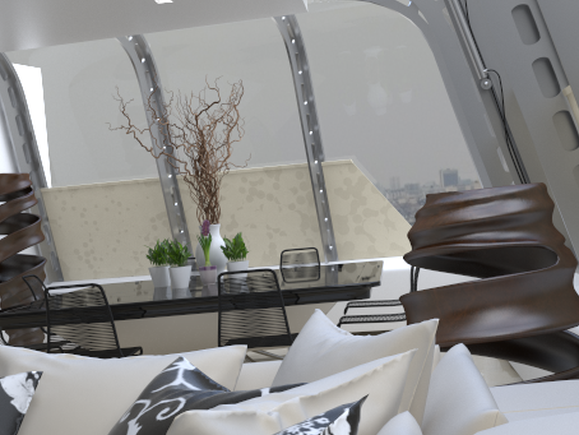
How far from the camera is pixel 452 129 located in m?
10.7

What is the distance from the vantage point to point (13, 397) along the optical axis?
239 centimetres

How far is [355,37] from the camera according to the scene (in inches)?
420

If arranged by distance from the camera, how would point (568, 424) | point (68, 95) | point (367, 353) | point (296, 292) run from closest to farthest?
point (568, 424), point (367, 353), point (296, 292), point (68, 95)

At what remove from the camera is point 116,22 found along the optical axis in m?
9.41

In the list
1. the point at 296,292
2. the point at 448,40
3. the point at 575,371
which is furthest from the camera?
the point at 448,40

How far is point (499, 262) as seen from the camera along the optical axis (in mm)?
3951

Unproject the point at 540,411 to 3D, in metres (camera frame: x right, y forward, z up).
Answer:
(0.59, 2.63, -0.46)

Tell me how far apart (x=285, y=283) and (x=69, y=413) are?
203 inches

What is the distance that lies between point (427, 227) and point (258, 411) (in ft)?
6.72

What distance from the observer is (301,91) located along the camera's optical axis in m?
10.8

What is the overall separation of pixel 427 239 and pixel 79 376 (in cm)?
145

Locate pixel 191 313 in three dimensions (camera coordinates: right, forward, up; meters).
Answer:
(-0.59, 7.05, -0.59)

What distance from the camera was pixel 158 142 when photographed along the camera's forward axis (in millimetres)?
11427

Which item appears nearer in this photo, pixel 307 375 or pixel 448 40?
pixel 307 375

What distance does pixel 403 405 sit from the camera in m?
2.05

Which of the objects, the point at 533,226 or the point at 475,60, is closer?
the point at 533,226

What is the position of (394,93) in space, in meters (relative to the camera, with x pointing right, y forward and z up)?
(1.01, 10.76, 1.18)

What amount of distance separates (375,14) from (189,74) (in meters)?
2.02

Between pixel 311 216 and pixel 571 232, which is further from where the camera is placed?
pixel 311 216

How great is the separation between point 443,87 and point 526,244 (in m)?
7.31

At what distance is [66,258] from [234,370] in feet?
32.8

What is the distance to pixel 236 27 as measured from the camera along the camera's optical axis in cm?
1087
